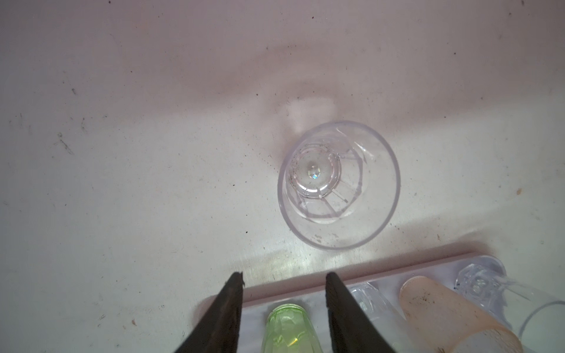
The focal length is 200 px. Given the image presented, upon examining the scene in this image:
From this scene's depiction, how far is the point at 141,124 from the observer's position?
0.20m

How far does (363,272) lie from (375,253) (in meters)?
0.03

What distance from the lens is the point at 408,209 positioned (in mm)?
230

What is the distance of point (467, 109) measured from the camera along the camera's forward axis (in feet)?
0.71

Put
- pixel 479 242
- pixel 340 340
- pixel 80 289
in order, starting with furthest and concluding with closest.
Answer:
pixel 479 242 → pixel 80 289 → pixel 340 340

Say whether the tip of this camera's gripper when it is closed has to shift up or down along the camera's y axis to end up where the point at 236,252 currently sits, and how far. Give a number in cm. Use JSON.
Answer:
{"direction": "down", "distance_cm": 3.3}

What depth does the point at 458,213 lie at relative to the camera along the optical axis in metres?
0.23

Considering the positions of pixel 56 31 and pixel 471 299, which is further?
pixel 471 299

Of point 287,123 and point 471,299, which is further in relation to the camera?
point 471,299

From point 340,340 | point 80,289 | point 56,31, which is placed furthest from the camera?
point 80,289

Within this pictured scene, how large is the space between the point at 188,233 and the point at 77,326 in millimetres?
168

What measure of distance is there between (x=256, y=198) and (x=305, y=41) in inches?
6.24

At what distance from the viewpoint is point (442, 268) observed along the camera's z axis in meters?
0.23

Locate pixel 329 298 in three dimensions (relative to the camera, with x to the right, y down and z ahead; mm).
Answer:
(21, 53, 89)

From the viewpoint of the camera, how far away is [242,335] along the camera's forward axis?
240 mm

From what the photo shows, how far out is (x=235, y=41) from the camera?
194mm

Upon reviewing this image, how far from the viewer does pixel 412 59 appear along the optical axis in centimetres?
20.5

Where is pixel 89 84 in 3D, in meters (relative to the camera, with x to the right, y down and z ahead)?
(-0.188, -0.082, 0.191)

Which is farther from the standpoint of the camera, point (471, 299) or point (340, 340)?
point (471, 299)

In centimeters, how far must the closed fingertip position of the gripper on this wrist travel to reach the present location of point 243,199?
13.1

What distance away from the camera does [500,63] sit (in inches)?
8.29

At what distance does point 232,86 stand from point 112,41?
118 millimetres

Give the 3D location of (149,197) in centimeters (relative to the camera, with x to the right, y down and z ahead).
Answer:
(-14.2, 2.4, 21.0)

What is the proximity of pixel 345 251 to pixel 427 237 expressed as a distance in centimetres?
10.0

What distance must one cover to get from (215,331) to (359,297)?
22.9 centimetres

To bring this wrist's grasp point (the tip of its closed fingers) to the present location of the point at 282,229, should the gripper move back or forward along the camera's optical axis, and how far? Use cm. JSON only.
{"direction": "forward", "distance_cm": 12.9}

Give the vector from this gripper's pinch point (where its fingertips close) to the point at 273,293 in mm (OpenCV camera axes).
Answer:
(-11, 83, 140)
